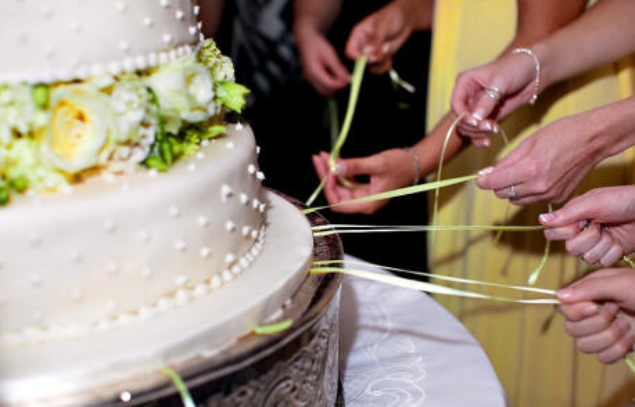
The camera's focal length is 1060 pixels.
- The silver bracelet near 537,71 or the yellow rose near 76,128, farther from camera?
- The silver bracelet is the farther one.
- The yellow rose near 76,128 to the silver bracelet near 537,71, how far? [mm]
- Close to 635mm.
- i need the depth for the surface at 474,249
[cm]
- 156.4cm or so.
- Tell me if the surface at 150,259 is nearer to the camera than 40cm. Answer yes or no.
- No
